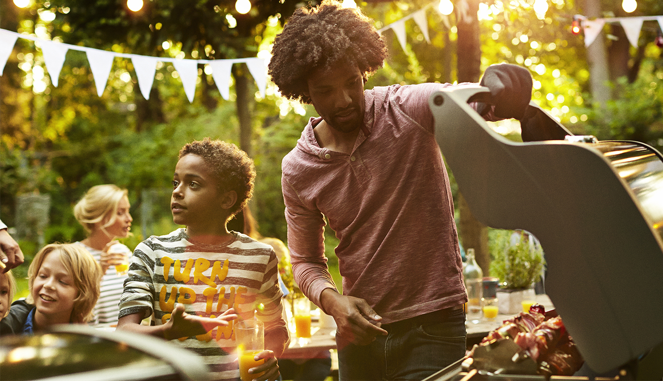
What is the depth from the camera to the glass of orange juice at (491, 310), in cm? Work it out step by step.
Edge pixels: (490, 298), (490, 321)
Actual size across the line of sight ≈ 12.9 cm
Size in pixels = 321 - 298 = 23 px
Focal length ≈ 560 px
Distance = focal length · actual size / size in pixels = 560 · 12.9 / 23 = 314.1 cm
